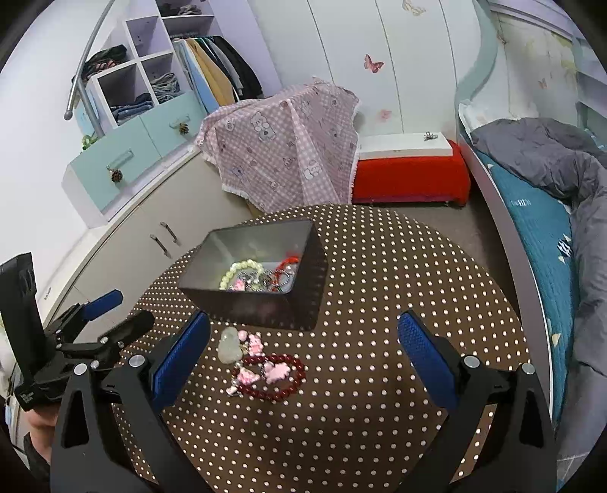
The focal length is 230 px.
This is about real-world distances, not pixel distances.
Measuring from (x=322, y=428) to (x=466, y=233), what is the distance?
1289 millimetres

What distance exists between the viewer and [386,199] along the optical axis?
1.34 metres

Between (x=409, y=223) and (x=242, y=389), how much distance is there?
0.27 m

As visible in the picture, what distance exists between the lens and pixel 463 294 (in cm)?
19.1

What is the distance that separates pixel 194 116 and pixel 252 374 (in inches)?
46.91

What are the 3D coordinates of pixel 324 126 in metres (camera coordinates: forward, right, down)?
(0.997, 0.102, -0.568)

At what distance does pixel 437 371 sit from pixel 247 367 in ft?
0.63

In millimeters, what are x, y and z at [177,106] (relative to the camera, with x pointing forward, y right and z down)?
(859, -599, -675)

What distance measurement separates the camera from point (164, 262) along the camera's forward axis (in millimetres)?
801

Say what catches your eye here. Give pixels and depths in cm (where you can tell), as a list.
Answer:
- dark red bead bracelet (292, 383)
- pale green bead bracelet (241, 271)
- white box (404, 146): 114.9 cm
- round polka-dot table (398, 303): 21.2 cm
- pale jade pendant (230, 347): 22.6 cm
- pink patterned cloth (288, 148): 87.5 cm

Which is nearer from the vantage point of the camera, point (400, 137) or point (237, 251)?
point (237, 251)

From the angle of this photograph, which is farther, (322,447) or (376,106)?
(376,106)

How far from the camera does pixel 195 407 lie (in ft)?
0.61

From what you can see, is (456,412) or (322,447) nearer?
(456,412)

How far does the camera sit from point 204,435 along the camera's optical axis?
6.27 inches

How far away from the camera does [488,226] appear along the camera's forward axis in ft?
3.37

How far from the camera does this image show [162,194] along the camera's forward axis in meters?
0.79

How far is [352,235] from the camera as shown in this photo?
29.7 cm
